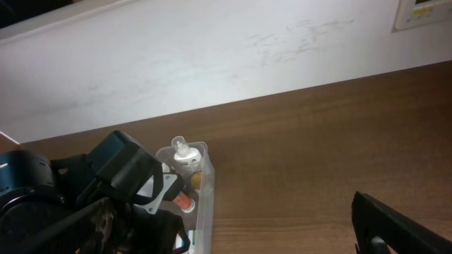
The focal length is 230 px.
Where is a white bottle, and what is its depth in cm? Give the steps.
Position in the image: (187, 155)
Edge pixels: (176, 161), (195, 148)
Apparent size = sqrt((195 - 176)^2 + (161 - 148)^2) = 23 px
Real size ≈ 5.3 cm
Depth = focal length * real size / apparent size = 230 * 5.3 / 23 = 53.0 cm
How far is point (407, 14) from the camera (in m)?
0.532
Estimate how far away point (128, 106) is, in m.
0.788
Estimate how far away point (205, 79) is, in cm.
69.2
